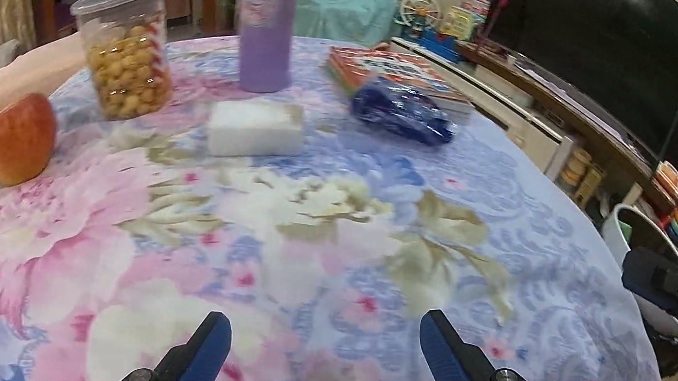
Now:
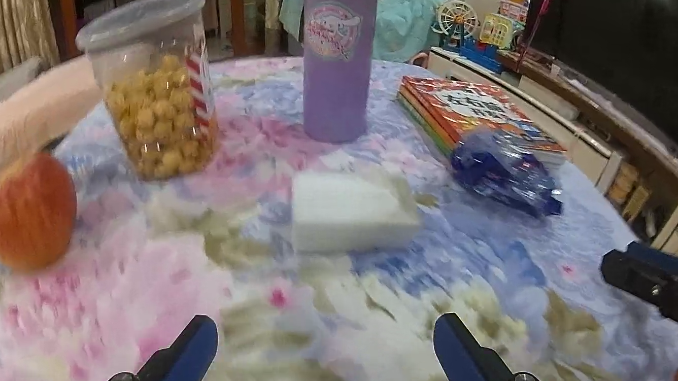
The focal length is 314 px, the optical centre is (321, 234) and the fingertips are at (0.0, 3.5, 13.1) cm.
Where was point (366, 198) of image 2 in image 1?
[262, 114]
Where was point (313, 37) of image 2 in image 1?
[244, 10]
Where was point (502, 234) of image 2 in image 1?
[390, 152]
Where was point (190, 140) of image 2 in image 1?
[147, 87]
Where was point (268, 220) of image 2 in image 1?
[196, 138]
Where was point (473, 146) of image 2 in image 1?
[365, 86]
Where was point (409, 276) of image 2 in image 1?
[294, 169]
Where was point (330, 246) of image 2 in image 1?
[237, 151]
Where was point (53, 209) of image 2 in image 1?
[40, 131]
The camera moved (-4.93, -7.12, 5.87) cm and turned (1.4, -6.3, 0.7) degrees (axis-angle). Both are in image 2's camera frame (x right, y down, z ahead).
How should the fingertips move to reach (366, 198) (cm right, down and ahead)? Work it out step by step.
Same point in image 1: (262, 114)
Lens distortion: too large to triangulate
Depth ≈ 19.5 cm
Right of the camera = (x - centre x) * depth / focal length = (366 - 321) * 19.5 / 314 = 2.8 cm
Down from the camera = (y - centre y) * depth / focal length = (198 - 234) * 19.5 / 314 = -2.2 cm
From the fingertips = (right, down, depth) - fingertips = (2.8, -2.2, 19.5) - (0.0, 3.5, 13.1) = (2.8, -5.7, 6.4) cm
Between the fingers? no
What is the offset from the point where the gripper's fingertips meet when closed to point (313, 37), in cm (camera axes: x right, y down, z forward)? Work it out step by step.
Same point in image 1: (244, 10)
Lens distortion: too large to triangulate
Depth ≈ 22.5 cm
Right of the camera ≈ -0.7 cm
Down from the camera ≈ -16.5 cm
From the fingertips = (right, down, depth) - fingertips = (-0.7, -16.5, 22.5) - (0.0, 3.5, 13.1) = (-0.7, -20.0, 9.4) cm
Between the fingers? no
